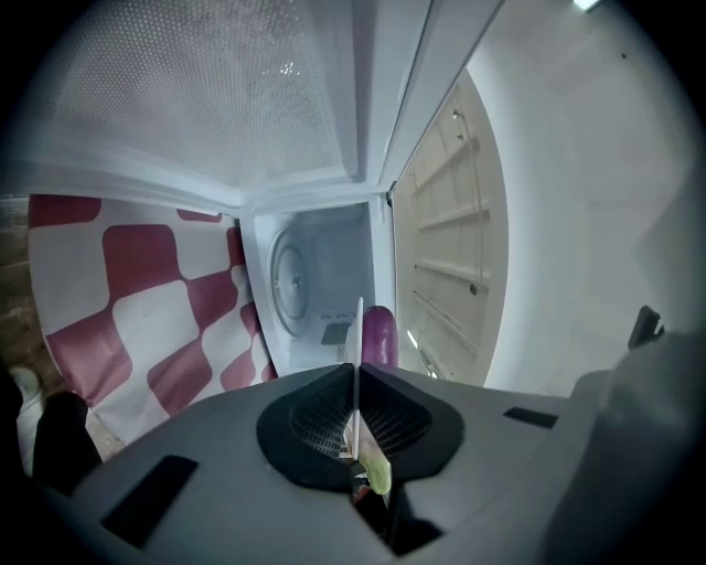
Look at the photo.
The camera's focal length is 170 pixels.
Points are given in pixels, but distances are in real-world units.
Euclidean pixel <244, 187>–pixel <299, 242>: 277 mm
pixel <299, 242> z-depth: 426 mm
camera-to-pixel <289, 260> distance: 370 mm
